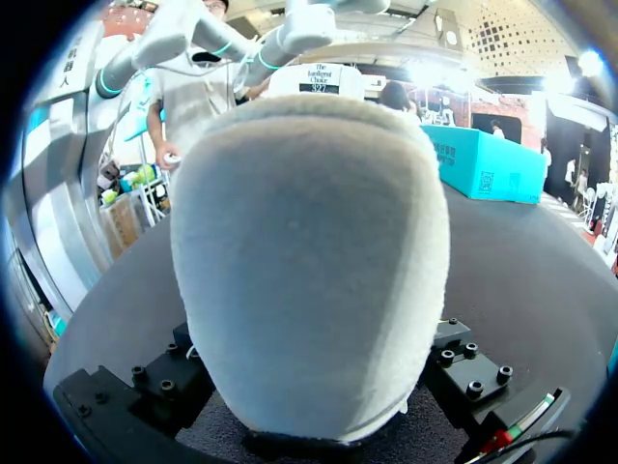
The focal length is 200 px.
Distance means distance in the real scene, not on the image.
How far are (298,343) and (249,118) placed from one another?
0.052 metres

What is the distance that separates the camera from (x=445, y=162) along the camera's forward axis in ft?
1.313

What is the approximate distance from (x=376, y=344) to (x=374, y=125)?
0.162ft

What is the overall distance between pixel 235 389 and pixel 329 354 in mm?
34

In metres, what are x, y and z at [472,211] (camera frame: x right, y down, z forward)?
(0.257, -0.046, 0.278)

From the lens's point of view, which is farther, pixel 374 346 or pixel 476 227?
pixel 476 227

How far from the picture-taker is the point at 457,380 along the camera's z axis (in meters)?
0.042

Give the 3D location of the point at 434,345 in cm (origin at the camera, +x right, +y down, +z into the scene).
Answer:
(4.3, 4.1, 6.1)

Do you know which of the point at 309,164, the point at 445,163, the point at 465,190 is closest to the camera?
the point at 309,164

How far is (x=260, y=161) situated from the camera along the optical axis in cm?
3.7

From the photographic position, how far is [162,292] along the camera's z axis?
0.156 metres

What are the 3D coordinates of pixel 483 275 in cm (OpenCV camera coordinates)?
(15.8, 3.7, 15.2)

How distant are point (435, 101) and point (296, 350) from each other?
18.987ft

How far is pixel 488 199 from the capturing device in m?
0.322

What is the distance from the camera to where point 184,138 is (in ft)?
2.005

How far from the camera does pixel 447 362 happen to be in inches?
2.09

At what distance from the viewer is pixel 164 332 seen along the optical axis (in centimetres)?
11.6

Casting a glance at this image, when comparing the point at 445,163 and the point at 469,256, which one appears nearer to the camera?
the point at 469,256

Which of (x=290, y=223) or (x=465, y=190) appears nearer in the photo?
(x=290, y=223)

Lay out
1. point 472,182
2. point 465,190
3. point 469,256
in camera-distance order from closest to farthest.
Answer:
point 469,256, point 472,182, point 465,190

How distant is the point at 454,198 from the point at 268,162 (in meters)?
0.399

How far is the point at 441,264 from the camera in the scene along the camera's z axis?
0.149 ft

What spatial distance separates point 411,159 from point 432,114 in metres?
5.280
